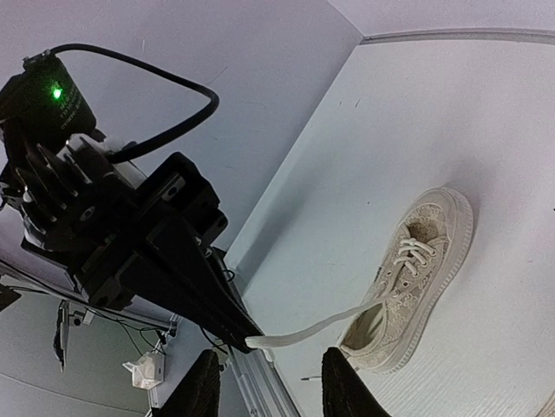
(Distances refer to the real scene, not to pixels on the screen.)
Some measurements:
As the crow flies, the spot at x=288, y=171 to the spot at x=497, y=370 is 61.0 centimetres.
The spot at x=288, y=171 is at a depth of 73.5 centimetres.
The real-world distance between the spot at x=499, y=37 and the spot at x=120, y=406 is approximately 227.8 centimetres.
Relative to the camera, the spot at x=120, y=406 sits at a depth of 141.7 centimetres.
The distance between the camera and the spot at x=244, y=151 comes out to 75.2 centimetres.
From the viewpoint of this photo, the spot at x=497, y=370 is 22.0 centimetres away.
